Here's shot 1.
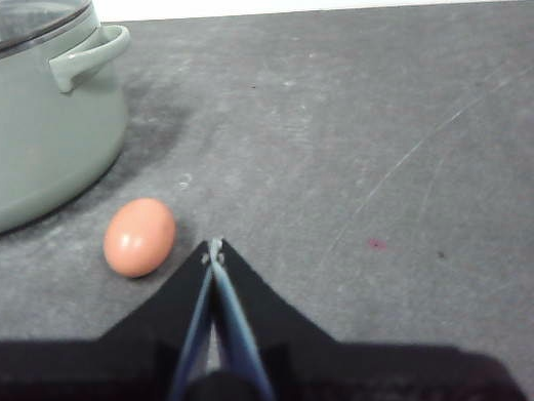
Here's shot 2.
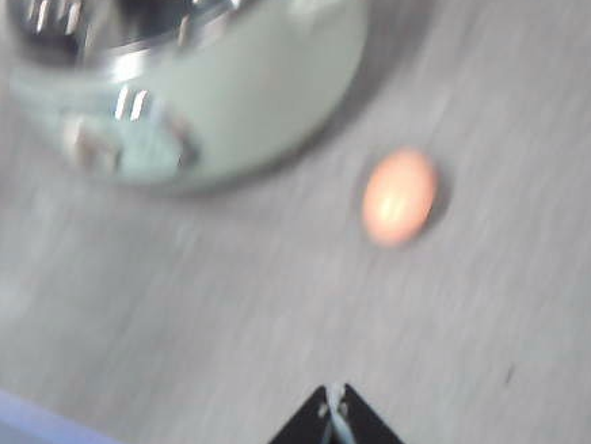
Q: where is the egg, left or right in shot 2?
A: Right.
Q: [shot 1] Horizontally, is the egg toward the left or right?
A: Left.
